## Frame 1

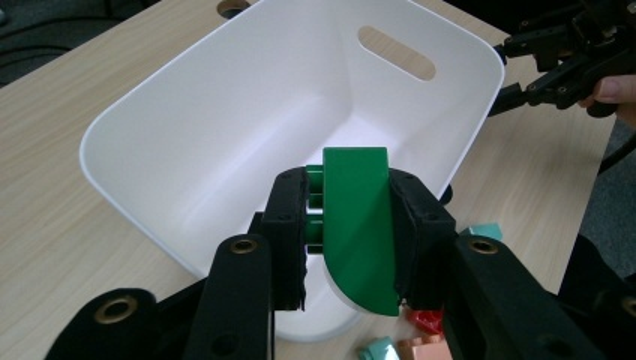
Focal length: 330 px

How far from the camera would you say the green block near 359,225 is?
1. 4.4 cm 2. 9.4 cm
2
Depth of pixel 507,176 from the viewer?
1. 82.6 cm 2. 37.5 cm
2
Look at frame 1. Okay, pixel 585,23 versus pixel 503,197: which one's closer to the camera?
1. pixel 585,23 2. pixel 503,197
1
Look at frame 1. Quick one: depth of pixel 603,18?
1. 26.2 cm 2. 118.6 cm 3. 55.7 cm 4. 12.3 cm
1
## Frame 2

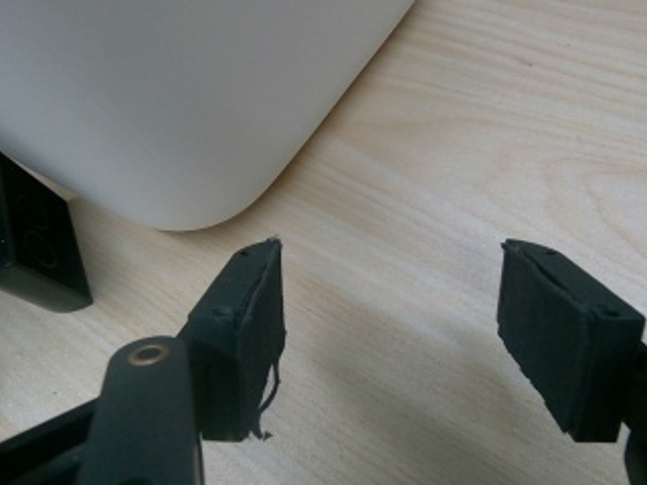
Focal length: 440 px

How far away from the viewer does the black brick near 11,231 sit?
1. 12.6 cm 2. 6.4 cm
1
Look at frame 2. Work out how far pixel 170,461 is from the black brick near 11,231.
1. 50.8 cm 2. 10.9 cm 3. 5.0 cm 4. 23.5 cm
2
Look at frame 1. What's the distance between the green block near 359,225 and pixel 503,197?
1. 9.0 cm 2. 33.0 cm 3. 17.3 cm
2
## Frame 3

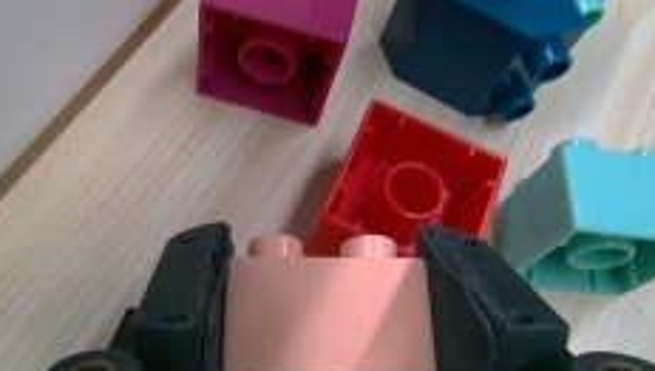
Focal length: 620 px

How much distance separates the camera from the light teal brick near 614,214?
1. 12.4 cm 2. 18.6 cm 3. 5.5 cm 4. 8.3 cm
1
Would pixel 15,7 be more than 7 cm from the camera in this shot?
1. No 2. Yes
2
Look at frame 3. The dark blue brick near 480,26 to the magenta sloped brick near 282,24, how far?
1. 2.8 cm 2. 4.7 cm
2
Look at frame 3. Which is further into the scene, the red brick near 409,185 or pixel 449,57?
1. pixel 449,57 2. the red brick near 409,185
1
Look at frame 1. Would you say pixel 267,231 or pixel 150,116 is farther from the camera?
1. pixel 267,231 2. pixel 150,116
2
